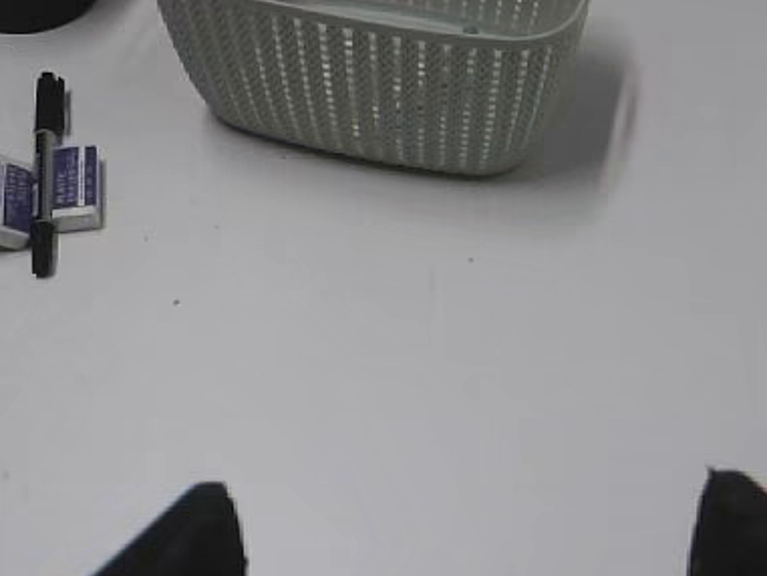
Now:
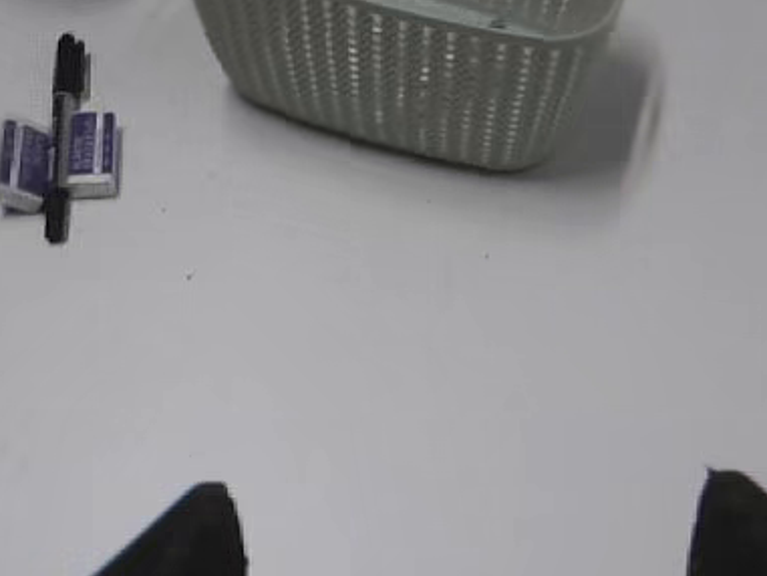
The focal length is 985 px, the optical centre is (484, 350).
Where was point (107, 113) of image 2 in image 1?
[89, 147]
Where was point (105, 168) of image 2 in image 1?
[89, 200]
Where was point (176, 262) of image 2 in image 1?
[163, 287]
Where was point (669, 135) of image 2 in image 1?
[647, 131]
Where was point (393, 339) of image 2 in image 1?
[383, 348]
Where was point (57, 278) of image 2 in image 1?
[46, 311]
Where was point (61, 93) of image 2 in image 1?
[42, 130]
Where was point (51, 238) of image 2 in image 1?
[38, 273]
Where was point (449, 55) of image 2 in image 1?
[421, 63]
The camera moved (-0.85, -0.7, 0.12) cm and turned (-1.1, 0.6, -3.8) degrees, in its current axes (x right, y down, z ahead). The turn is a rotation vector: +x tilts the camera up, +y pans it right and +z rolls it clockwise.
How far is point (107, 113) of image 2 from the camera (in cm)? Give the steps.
Match in image 1: (89, 147)
Lens distortion: small
Without the rotation = (89, 147) rotated by (1.1, -0.6, 3.8) degrees = (90, 100)
Parallax in x = 90 - 107 = -17 px
Pixels from centre = 90 - 484 = -394 px
Depth = (focal length · move right - pixels from centre · move ahead) / parallax = (985 · (-0.85) - (-394) · 0.12) / (-17) = (-837.25 - (-47.28)) / (-17) = -789.97 / (-17) = 46.5 cm
